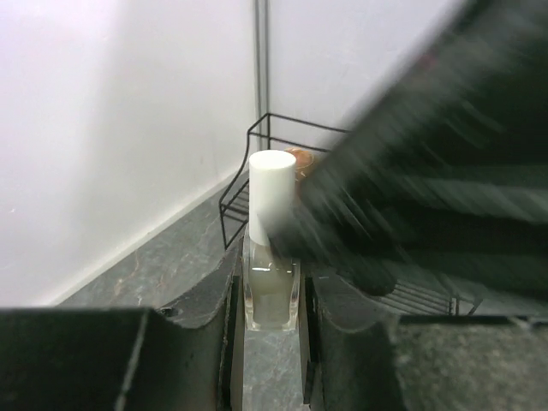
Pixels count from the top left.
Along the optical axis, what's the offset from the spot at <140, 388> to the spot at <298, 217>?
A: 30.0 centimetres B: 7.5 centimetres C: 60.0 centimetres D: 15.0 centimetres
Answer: B
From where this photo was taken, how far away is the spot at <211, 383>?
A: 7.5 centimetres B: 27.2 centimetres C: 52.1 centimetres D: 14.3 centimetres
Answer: A
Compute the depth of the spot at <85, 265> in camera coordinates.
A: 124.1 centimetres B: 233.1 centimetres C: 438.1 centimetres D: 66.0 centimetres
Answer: D
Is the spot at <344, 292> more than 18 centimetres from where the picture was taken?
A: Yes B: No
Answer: B
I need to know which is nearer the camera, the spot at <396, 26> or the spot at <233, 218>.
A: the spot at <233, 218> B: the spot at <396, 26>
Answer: B
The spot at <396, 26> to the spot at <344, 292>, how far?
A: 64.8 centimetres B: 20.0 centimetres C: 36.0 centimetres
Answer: A
